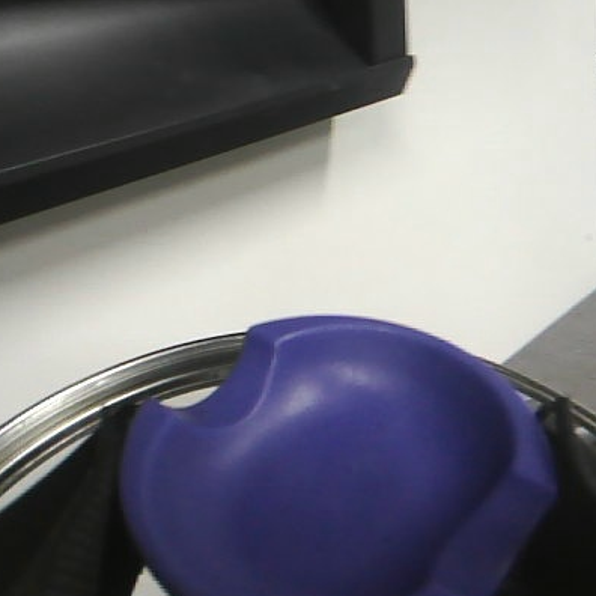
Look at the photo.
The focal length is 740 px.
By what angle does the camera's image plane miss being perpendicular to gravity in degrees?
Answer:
66
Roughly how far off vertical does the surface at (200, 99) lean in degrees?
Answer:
35
